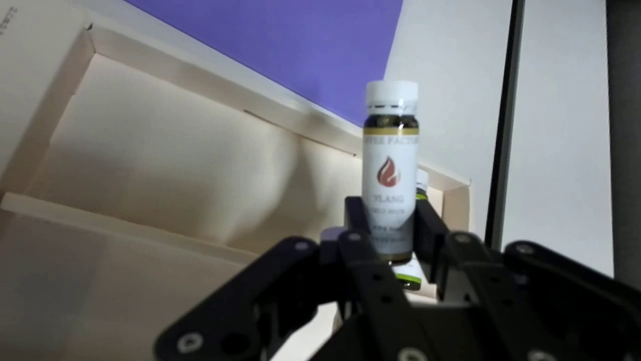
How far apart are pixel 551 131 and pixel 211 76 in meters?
0.36

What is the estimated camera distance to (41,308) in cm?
15.9

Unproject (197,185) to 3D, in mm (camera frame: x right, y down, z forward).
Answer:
(-68, 1, 201)

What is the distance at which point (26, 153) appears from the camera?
0.511 ft

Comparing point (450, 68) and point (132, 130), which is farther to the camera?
point (450, 68)

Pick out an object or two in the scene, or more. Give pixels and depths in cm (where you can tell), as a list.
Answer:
- green-banded bottle (409,281)
- small white-labelled bottle (390,170): 15.1 cm

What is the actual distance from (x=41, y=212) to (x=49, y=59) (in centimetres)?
6.6

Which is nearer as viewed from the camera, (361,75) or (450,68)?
(361,75)

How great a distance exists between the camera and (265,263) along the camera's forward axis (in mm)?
111

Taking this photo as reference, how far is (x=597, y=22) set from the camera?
1.683 feet

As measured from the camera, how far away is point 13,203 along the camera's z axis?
14.5cm

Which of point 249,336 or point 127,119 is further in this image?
point 127,119

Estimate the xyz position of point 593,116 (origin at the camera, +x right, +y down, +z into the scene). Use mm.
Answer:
(328, -80, 445)

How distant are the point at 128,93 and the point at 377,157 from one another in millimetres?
139

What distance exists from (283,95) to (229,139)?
5.1cm

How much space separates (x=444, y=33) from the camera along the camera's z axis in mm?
345

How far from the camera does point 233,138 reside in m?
0.22

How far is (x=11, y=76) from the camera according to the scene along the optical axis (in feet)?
0.50
